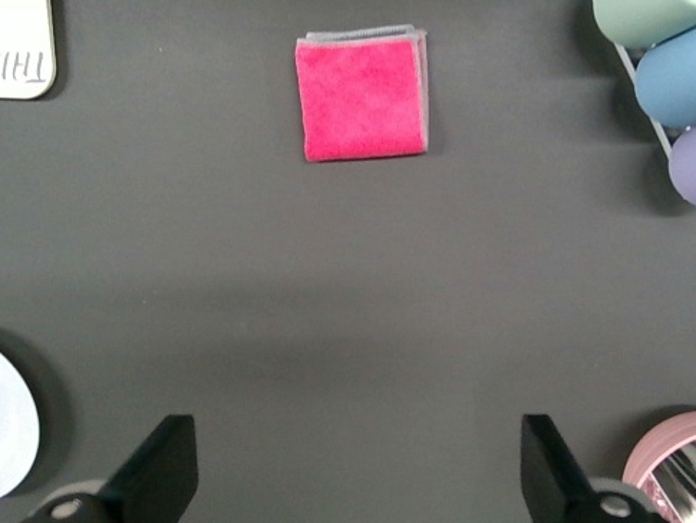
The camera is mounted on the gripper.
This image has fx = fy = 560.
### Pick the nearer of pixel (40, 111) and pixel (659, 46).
pixel (659, 46)

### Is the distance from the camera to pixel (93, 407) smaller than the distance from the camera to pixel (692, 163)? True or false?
False.

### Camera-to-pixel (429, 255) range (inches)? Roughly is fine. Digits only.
23

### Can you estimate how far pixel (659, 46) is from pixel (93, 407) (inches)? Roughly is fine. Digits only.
28

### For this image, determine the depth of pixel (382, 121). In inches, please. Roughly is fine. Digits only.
21

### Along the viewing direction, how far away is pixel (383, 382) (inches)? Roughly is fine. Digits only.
25

